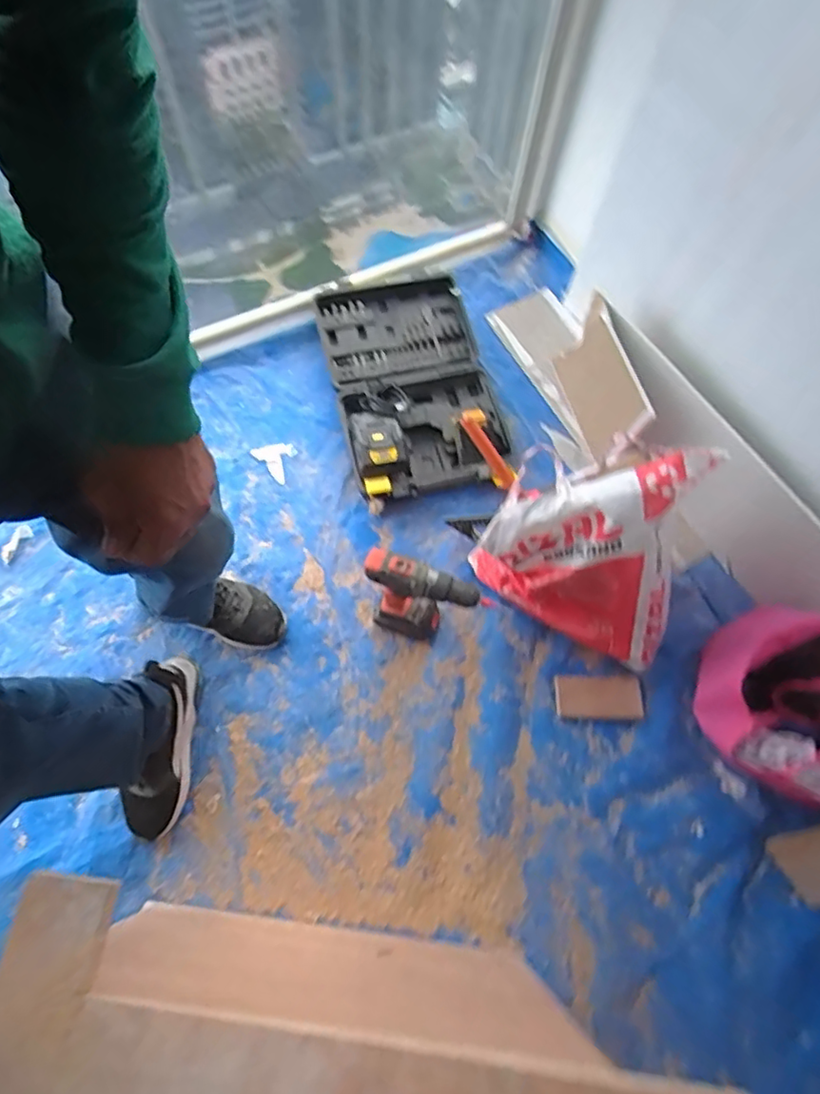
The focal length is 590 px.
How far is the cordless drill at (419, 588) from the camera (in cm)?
103.2
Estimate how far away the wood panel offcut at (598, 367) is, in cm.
120.6
